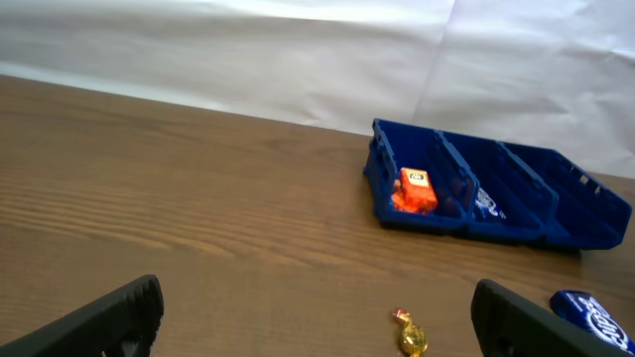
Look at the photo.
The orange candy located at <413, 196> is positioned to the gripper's right.
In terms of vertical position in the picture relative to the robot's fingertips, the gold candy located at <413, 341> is further down.
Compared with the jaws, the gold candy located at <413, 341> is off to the right.
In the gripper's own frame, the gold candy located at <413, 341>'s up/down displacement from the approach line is 16 centimeters down.
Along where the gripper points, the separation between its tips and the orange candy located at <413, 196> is 27 centimeters.
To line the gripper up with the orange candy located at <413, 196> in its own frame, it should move 11 centimeters right and 12 centimeters down.
